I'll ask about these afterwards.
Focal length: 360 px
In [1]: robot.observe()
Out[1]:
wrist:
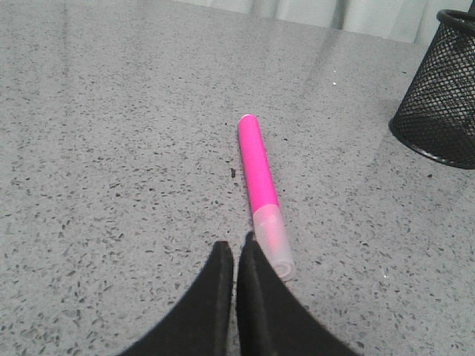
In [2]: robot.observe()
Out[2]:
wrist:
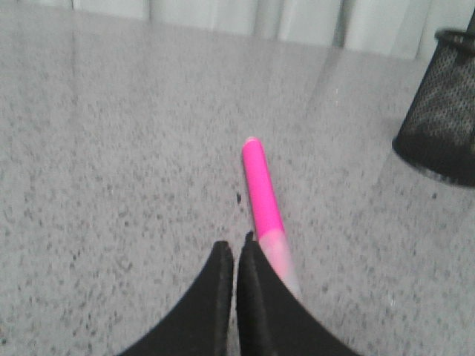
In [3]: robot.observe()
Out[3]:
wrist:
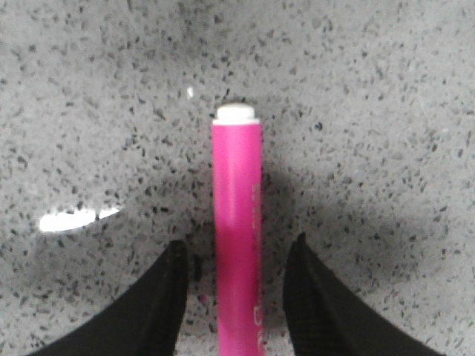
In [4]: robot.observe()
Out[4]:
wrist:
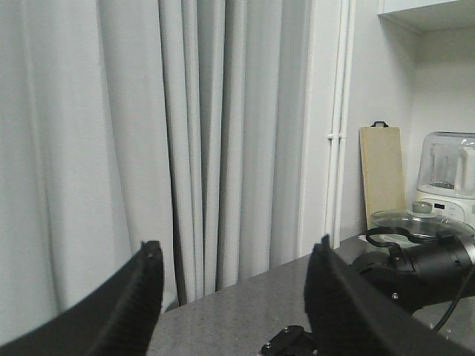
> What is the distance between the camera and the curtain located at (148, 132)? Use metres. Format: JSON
{"answer_m": 0.685}
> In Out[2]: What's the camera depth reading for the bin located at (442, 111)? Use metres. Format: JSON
{"answer_m": 0.280}
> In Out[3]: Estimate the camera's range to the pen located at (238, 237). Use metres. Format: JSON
{"answer_m": 0.114}
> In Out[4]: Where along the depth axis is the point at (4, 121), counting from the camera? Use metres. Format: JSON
{"answer_m": 0.527}
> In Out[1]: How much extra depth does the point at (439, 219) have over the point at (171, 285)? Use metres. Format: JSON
{"answer_m": 0.073}
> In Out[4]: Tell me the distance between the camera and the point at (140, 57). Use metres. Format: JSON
{"answer_m": 0.651}
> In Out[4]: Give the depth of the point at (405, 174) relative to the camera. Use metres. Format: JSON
{"answer_m": 1.484}
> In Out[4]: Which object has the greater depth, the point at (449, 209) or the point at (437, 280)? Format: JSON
{"answer": "point at (449, 209)"}
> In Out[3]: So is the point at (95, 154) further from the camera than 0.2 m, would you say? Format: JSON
{"answer": false}
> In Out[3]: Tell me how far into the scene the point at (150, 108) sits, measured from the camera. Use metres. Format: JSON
{"answer_m": 0.120}
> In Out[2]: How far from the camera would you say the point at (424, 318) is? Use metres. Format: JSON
{"answer_m": 0.176}
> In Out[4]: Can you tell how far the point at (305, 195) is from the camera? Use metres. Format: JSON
{"answer_m": 1.042}
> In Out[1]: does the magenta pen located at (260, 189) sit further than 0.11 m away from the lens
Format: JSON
{"answer": true}
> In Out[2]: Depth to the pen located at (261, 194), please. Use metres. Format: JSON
{"answer_m": 0.220}
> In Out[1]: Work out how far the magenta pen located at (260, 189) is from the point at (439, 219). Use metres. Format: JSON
{"answer_m": 0.116}
